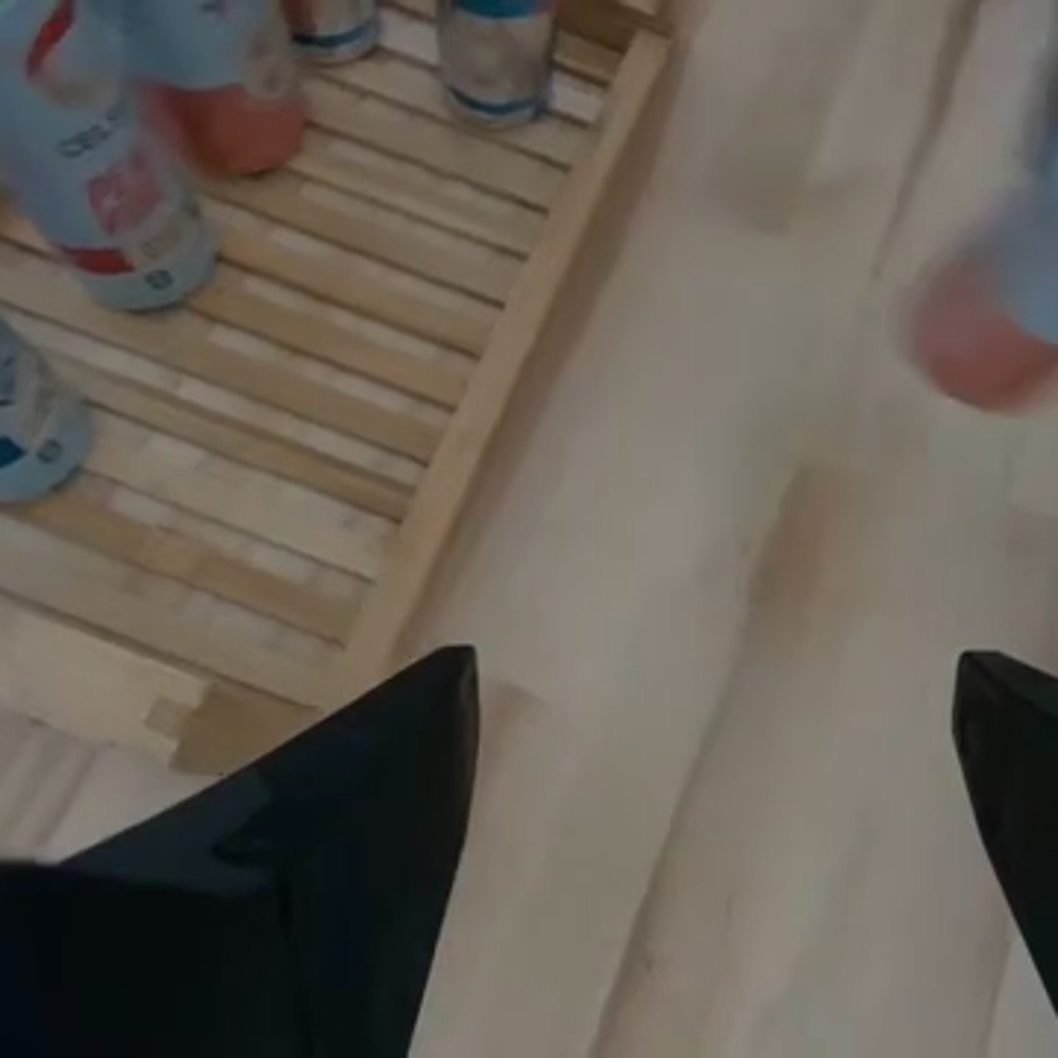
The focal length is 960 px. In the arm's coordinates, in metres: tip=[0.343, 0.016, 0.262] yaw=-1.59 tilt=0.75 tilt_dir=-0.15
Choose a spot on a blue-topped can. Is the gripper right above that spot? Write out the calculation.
Blue-topped can: at (512, 86)
Going straight down, the gripper lands at: (592, 865)
Gap right in the picture ~ -0.048 m
Gap up in the picture ~ 0.326 m
Picture right, in the arm's axes = (cos(yaw), sin(yaw)) = (cos(-1.59), sin(-1.59)) = (-0.019, -1.000)
Picture up, in the arm's axes = (-sin(yaw), cos(yaw)) = (1.000, -0.019)
Move = gap right * picture right + gap up * picture up = -0.048 * (-0.019, -1.000) + 0.326 * (1.000, -0.019) = (0.327, 0.042) m
Target = tip + move = (0.343, 0.016) + (0.327, 0.042) = (0.670, 0.058) m
Distance to move = sqrt(0.327**2 + 0.042**2) = 0.330 m
Lined up (within 0.02 m)? 0.330 >= 0.02, so no
